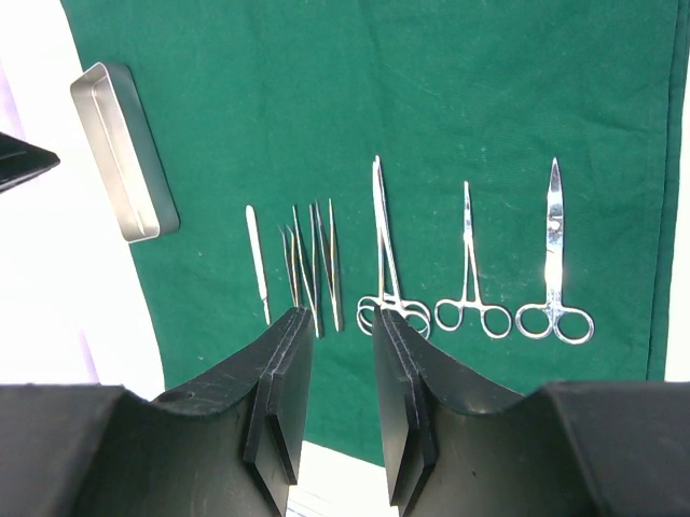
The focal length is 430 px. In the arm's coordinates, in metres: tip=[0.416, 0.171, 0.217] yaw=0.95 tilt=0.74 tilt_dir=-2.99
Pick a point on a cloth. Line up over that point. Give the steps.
Cloth: pixel (274, 99)
Where the gripper would land: (490, 198)
Offset right in the picture ≈ -0.201 m
Offset up in the picture ≈ 0.068 m
Picture right, in the arm's axes = (cos(yaw), sin(yaw)) = (cos(0.95), sin(0.95)) = (0.582, 0.813)
Picture up, in the arm's axes = (-sin(yaw), cos(yaw)) = (-0.813, 0.582)
Move = offset right · picture right + offset up · picture up = -0.201 · (0.582, 0.813) + 0.068 · (-0.813, 0.582) = (-0.172, -0.124) m
Target = tip + move = (0.416, 0.171) + (-0.172, -0.124) = (0.244, 0.047) m
Length of the move = √((-0.172)² + (-0.124)²) = 0.212 m
Lined up before the move (within 0.02 m)? 0.212 ≥ 0.02, so no
